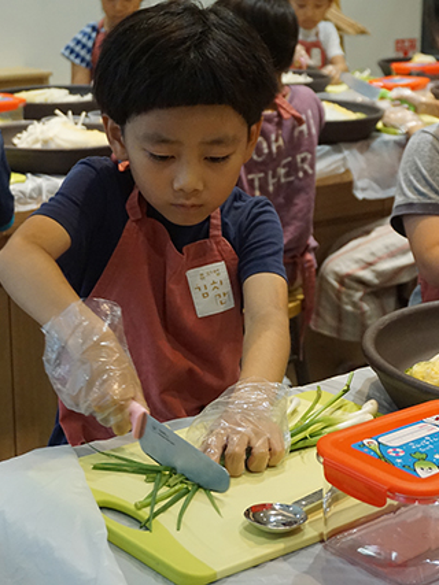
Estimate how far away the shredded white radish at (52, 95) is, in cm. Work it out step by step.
Edges: (13, 95), (92, 95)
Actual size parallel to the image plane ~ 31.4 cm
Apparent size = 92 - 13 = 79 px
Focal length ~ 870 px
Distance = focal length * actual size / apparent size = 870 * 31.4 / 79 = 345.8 cm
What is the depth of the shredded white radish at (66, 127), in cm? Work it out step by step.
Edges: (12, 140), (107, 140)
Actual size parallel to the image plane ~ 30.2 cm
Apparent size = 107 - 12 = 95 px
Distance = focal length * actual size / apparent size = 870 * 30.2 / 95 = 276.6 cm
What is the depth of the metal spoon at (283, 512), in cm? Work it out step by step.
Edges: (244, 516), (323, 497)
Actual size parallel to the image plane ~ 9.6 cm
Apparent size = sqrt((323 - 244)**2 + (516 - 497)**2) = 81 px
Distance = focal length * actual size / apparent size = 870 * 9.6 / 81 = 103.1 cm
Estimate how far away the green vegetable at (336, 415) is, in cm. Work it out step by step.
Edges: (289, 439), (377, 404)
Actual size parallel to the image plane ~ 13.8 cm
Apparent size = sqrt((377 - 289)**2 + (439 - 404)**2) = 95 px
Distance = focal length * actual size / apparent size = 870 * 13.8 / 95 = 126.4 cm
